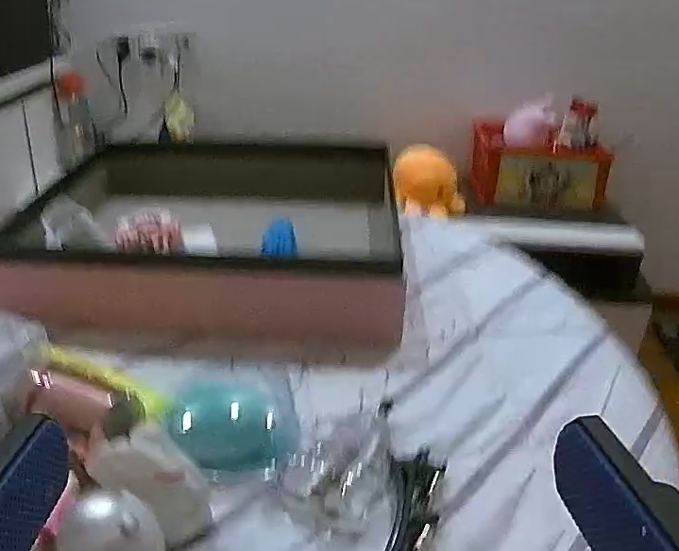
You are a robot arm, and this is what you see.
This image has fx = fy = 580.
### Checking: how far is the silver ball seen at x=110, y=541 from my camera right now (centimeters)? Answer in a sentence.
In this image, the depth of the silver ball seen at x=110, y=541 is roughly 17.8 centimetres.

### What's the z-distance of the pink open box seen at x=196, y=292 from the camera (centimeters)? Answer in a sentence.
From the lens, the pink open box seen at x=196, y=292 is about 34.0 centimetres away.

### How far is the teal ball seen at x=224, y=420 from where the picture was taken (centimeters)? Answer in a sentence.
Seen from the camera, the teal ball seen at x=224, y=420 lies at a depth of 26.0 centimetres.

